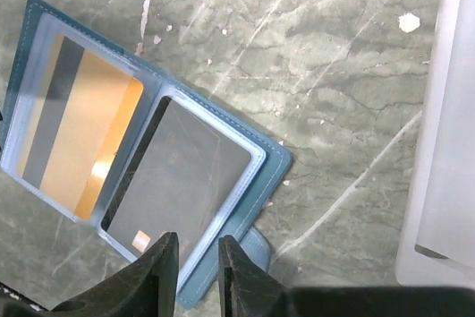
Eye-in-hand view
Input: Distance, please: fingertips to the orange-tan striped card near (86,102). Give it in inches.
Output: 3.8 inches
